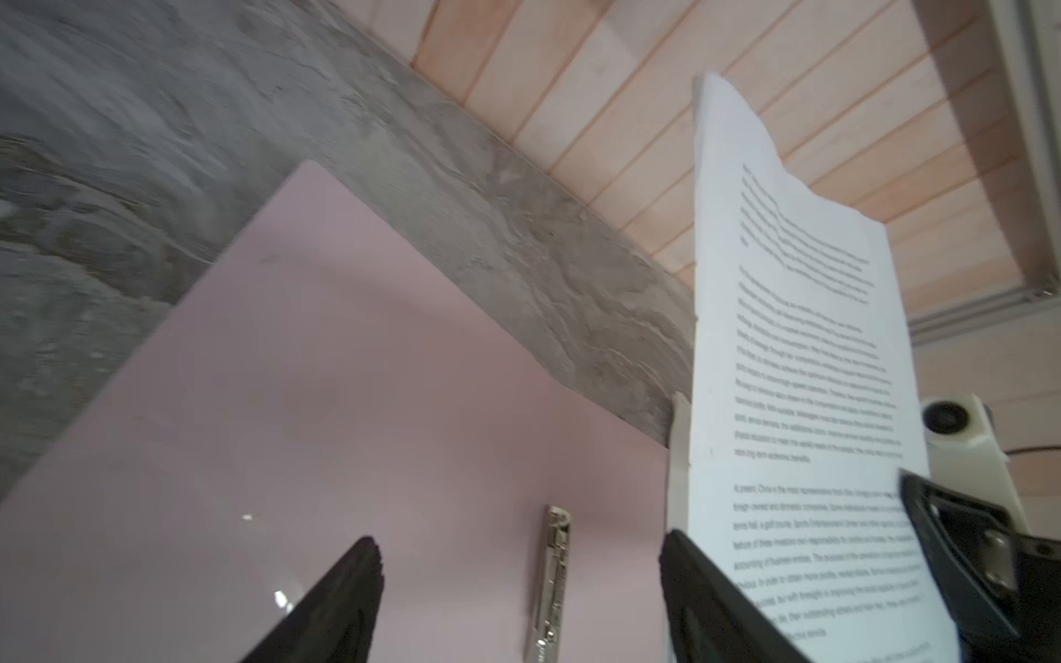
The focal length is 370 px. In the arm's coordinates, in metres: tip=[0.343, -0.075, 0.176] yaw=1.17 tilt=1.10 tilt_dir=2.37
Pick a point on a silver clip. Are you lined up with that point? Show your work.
Silver clip: pixel (557, 544)
Going straight down, the gripper lands at: (348, 565)
Error right in the picture ≈ 0.151 m
Error up in the picture ≈ 0.013 m
Picture right, in the arm's axes = (cos(yaw), sin(yaw)) = (cos(1.17), sin(1.17)) = (0.390, 0.921)
Picture up, in the arm's axes = (-sin(yaw), cos(yaw)) = (-0.921, 0.390)
Move = error right × picture right + error up × picture up = 0.151 × (0.390, 0.921) + 0.013 × (-0.921, 0.390) = (0.047, 0.144) m
Target = tip + move = (0.343, -0.075) + (0.047, 0.144) = (0.390, 0.069) m
Length of the move = √(0.047² + 0.144²) = 0.151 m
Lined up (within 0.02 m)? 0.151 ≥ 0.02, so no
